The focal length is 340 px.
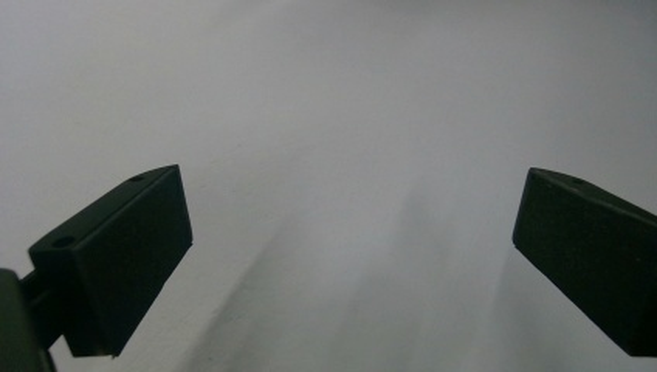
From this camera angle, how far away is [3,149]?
160mm

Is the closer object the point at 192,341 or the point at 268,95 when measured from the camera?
the point at 192,341

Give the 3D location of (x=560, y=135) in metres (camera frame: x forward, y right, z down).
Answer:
(0.167, 0.116, -0.025)

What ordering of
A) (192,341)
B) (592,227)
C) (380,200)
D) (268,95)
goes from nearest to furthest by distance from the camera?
(592,227) → (192,341) → (380,200) → (268,95)

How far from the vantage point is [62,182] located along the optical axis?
0.150m

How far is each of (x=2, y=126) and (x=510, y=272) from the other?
0.246 metres

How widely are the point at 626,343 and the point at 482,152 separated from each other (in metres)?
0.111

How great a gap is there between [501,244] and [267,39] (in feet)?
0.575

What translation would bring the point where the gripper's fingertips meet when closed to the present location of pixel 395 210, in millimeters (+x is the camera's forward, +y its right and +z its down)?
(31, 19, 8)

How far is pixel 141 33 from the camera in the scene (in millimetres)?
214

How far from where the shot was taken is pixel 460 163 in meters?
0.157

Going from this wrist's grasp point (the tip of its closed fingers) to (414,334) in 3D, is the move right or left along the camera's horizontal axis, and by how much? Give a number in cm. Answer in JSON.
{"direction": "right", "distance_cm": 2.0}

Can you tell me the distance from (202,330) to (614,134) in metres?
0.209

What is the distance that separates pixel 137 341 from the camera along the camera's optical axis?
0.113 meters

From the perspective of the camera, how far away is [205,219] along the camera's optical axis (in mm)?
140

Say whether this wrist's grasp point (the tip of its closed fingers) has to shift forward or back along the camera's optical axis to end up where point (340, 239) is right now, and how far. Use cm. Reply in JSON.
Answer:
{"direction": "forward", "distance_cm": 2.4}

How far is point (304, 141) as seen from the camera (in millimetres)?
164

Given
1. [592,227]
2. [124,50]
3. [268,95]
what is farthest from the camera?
[124,50]

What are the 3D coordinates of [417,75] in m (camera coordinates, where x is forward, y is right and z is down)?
(0.192, 0.051, -0.064)

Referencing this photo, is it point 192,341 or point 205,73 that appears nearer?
point 192,341

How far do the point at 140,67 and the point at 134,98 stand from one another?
0.027 m

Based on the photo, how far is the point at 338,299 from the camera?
12.2cm

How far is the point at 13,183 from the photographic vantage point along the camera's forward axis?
5.87 inches

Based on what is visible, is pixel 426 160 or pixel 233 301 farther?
pixel 426 160

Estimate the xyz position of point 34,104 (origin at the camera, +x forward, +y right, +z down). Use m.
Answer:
(0.177, -0.156, -0.043)

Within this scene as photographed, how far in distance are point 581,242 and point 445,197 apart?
77mm

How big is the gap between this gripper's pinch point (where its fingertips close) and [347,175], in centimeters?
4.1
